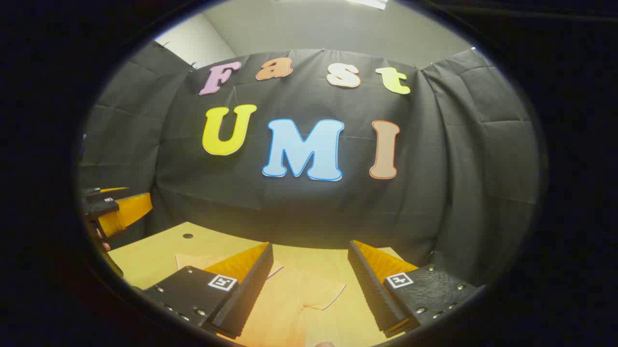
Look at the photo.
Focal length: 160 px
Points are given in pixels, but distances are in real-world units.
the spot at <359, 189> ↔ the spot at <219, 160> distance - 67.2 cm
distance from the spot at <391, 198> to the spot at <377, 224> - 15.4 cm
viewer distance to the spot at <359, 189> - 63.9 cm
closest to lens, the spot at <204, 242> or the spot at <412, 133> - the spot at <204, 242>
the spot at <391, 198> depth - 63.3 cm
the spot at <219, 160> camera distance - 65.8 cm
